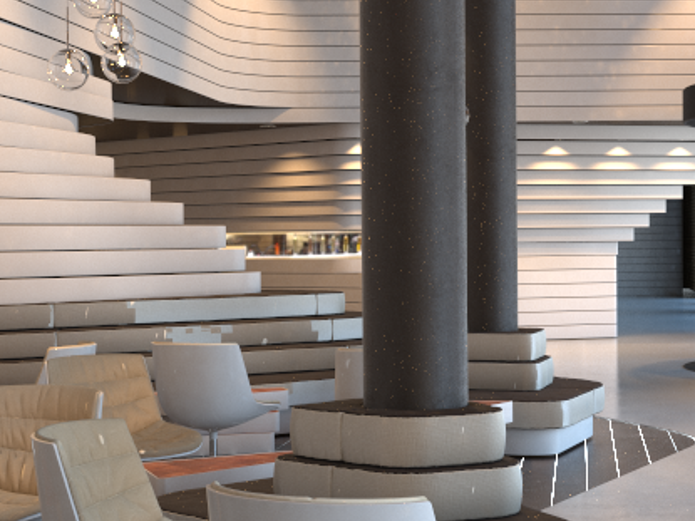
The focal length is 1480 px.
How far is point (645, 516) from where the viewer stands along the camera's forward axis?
687 cm

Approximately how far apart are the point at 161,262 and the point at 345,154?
746cm

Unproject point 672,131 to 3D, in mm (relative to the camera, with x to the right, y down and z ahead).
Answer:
(4079, -1616, 18647)

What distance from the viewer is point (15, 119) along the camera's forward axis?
10481 mm

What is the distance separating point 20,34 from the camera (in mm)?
10682

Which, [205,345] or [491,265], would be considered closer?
[205,345]

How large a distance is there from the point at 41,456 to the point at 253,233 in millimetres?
15367

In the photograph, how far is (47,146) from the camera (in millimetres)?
10764

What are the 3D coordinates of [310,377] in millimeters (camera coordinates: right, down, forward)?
(-254, 805, 10106)

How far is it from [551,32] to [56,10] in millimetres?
7790

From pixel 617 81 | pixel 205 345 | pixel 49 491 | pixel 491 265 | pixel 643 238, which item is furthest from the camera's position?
pixel 643 238

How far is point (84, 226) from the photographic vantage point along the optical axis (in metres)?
10.3

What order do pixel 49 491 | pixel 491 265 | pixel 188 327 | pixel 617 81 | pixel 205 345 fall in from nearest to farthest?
1. pixel 49 491
2. pixel 205 345
3. pixel 491 265
4. pixel 188 327
5. pixel 617 81

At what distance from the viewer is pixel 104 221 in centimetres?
1066

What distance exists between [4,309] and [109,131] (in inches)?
352

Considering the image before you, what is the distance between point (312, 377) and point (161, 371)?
2.17m

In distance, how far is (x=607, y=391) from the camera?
41.3 feet

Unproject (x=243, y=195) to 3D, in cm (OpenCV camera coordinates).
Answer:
(-133, -83, 1890)

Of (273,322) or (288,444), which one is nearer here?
(288,444)

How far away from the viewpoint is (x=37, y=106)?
1088 cm

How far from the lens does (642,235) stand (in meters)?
34.2

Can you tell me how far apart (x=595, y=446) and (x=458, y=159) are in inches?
178
